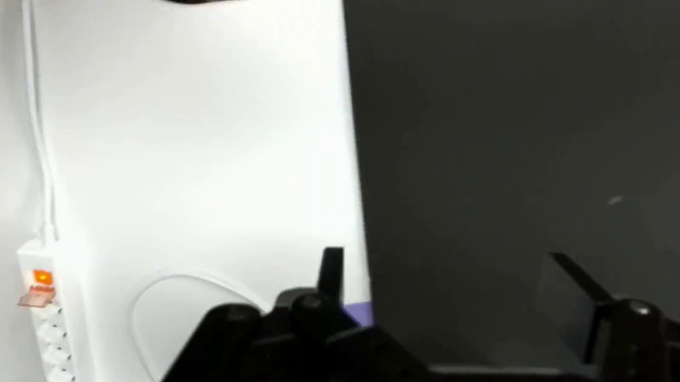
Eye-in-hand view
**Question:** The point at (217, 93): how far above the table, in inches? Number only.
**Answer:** 0.0

